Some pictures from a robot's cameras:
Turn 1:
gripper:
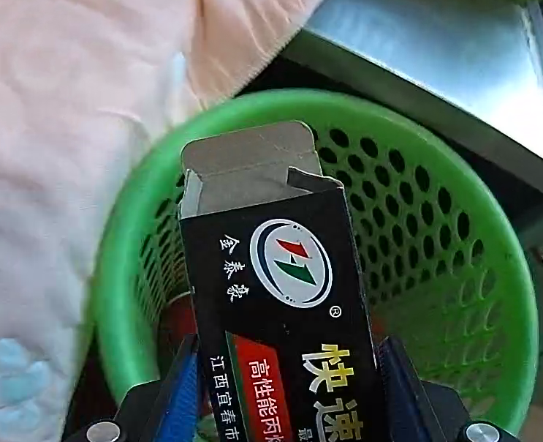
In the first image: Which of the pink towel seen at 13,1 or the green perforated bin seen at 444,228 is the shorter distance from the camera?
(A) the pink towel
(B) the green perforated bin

(A) the pink towel

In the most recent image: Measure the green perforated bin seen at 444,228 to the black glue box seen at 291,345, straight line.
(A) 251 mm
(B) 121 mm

(A) 251 mm

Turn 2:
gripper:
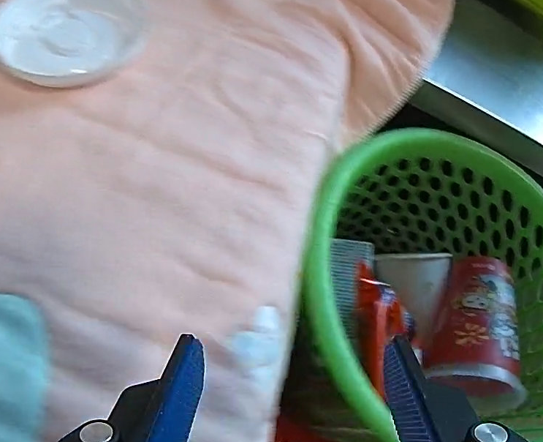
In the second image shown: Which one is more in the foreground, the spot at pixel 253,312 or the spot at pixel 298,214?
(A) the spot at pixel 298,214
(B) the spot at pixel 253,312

(B) the spot at pixel 253,312

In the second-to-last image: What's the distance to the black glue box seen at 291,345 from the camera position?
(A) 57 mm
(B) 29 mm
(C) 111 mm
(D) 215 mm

(C) 111 mm

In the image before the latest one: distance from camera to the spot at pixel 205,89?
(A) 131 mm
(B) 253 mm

(B) 253 mm

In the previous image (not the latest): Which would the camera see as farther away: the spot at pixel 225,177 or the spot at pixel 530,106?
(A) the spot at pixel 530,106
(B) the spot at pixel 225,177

(A) the spot at pixel 530,106

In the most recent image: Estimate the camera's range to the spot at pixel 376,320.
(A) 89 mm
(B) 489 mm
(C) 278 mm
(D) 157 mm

(C) 278 mm

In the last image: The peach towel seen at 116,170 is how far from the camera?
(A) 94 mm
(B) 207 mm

(B) 207 mm

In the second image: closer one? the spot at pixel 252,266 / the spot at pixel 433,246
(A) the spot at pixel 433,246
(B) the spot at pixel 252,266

(B) the spot at pixel 252,266

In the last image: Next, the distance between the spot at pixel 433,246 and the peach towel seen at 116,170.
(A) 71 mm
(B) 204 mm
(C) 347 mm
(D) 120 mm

(C) 347 mm

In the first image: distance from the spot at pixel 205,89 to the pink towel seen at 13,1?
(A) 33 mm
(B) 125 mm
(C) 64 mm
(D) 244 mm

(B) 125 mm

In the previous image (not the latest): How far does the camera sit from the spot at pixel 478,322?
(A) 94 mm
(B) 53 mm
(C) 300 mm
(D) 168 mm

(C) 300 mm

